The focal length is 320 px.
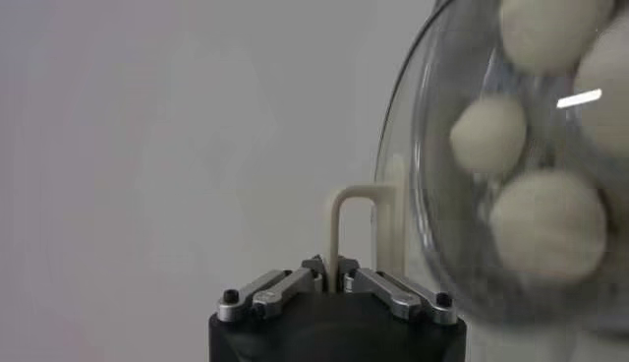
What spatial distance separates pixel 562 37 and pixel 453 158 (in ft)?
0.43

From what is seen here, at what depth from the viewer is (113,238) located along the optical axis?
54.4cm

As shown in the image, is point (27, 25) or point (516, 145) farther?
point (27, 25)

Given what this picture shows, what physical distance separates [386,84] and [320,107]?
12.4 centimetres

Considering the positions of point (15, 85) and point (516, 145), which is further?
point (15, 85)

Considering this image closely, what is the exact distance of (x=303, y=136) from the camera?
0.56 m

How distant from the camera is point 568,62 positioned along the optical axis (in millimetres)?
225

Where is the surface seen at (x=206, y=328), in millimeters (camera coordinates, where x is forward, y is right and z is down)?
(540, -183, 244)

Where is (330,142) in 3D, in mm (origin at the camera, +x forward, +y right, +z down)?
(558, 25, -69)

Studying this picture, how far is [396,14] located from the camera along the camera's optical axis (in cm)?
57.1

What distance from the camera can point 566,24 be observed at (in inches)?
8.38

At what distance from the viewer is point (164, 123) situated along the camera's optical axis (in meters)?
0.55

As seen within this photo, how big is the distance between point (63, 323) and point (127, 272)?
0.13 m

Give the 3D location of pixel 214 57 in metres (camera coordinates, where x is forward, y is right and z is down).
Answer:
(0.554, -0.174, -0.214)

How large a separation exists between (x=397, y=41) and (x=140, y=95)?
456 millimetres

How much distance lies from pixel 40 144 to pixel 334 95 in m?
0.51

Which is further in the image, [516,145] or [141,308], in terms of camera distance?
[141,308]

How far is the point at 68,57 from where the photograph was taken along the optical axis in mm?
544

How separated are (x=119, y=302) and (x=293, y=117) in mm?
430

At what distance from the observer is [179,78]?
550 mm

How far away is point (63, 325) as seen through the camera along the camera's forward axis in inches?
21.17
